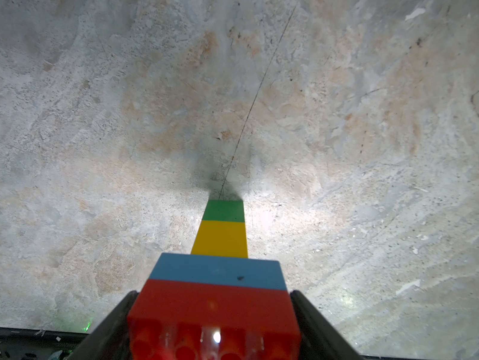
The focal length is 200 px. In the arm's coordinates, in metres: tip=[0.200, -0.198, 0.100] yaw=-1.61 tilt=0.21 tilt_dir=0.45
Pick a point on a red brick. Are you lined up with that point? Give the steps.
Red brick: at (212, 308)
Where the gripper would land: (214, 298)
Error right in the picture ≈ 0.001 m
Error up in the picture ≈ 0.012 m (as if seen from straight overhead; perspective puts the point's pixel below the landing spot)
Picture right, in the arm's axes = (cos(yaw), sin(yaw)) = (cos(-1.61), sin(-1.61)) = (-0.039, -0.999)
Picture up, in the arm's axes = (-sin(yaw), cos(yaw)) = (0.999, -0.039)
Move = error right * picture right + error up * picture up = 0.001 * (-0.039, -0.999) + 0.012 * (0.999, -0.039) = (0.012, -0.001) m
Target = tip + move = (0.200, -0.198) + (0.012, -0.001) = (0.212, -0.199) m
Distance to move = sqrt(0.012^2 + (-0.001)^2) = 0.012 m
Lined up (within 0.02 m)? 0.012 < 0.02, so yes
